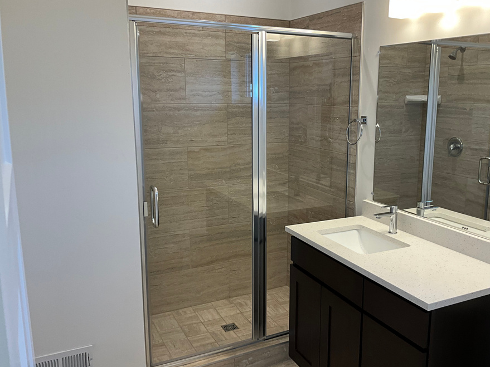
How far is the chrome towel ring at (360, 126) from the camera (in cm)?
290.3
